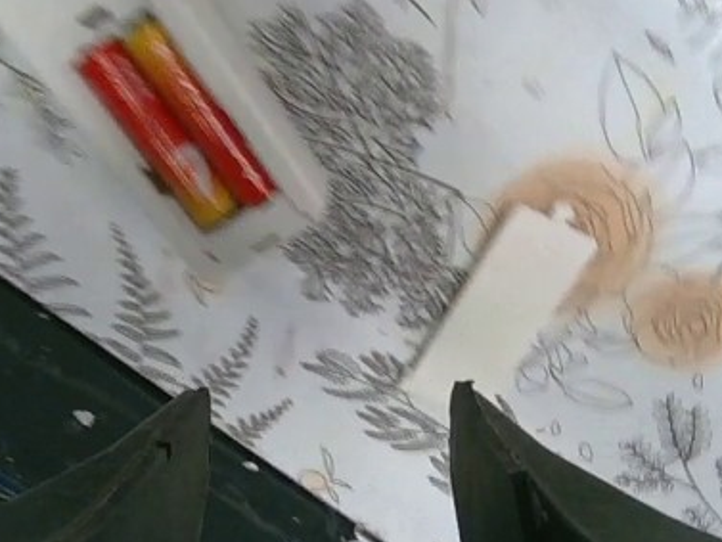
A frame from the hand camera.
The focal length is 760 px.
How far from the camera would you say the point at [705, 64] is? (Unit: centimetres) Reply in plain English.
Answer:
About 16.9 cm.
I need to know which of the point at [648, 479] and the point at [202, 435] is farther from the camera. Reply in plain English.
Answer:
The point at [648, 479] is deeper.
Estimate, in the real 3D scene, the distance from the point at [62, 334] to the point at [705, 64]. (Unit: centimetres) Reply in plain English.
Answer:
Approximately 17.7 cm.
what is distance between the point at [64, 322] and the point at [460, 121]
(Unit: centimetres) Reply in plain English.
Answer:
The distance is about 12.1 cm.
Looking at this photo, what's the depth of the point at [64, 322]? (Unit: centimetres) Reply in plain English.
Answer:
About 20.7 cm.
Does the gap between the lens and the point at [460, 121] exceed 30 cm?
Answer:
No
Along the viewing direction, how far away is the point at [539, 332]? (Unit: centimetres) Reply in plain English.
Answer:
It's about 20.1 cm away.
How far away from the viewer does the point at [62, 334] sit? (Unit: centimetres) Reply in plain English.
Answer:
20.9 cm.
